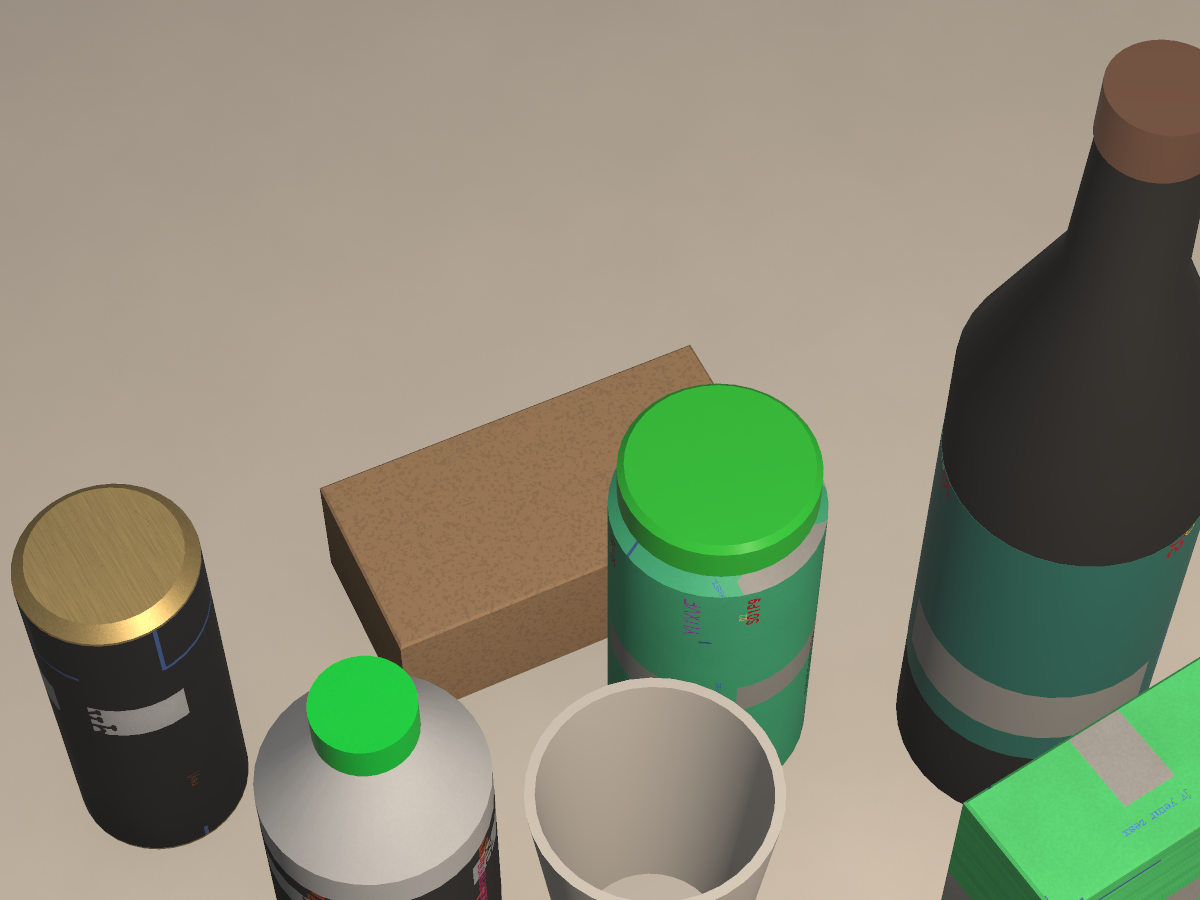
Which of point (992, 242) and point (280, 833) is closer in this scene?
point (280, 833)

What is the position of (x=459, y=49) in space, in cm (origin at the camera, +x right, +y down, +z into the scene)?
(-5.3, -15.2, 106.8)

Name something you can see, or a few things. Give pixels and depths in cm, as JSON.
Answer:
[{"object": "box", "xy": [494, 534], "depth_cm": 89.0}]

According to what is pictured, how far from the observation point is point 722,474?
78.3cm

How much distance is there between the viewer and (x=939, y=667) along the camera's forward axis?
0.840 metres

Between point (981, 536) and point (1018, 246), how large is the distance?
265 millimetres

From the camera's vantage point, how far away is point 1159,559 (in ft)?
2.520

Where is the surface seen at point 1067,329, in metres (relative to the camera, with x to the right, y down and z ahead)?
(0.118, -0.030, 0.711)

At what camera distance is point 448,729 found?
78.1 cm

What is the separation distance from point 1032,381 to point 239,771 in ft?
0.965

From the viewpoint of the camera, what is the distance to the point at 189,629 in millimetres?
789

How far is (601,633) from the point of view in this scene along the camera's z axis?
36.10 inches

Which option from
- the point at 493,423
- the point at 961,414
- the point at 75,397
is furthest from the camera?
the point at 75,397

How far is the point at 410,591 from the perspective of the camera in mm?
878

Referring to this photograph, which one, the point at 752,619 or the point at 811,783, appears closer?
the point at 752,619

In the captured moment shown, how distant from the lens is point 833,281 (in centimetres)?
100.5

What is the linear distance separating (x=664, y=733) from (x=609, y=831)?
0.050m

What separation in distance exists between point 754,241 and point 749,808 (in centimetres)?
27.3
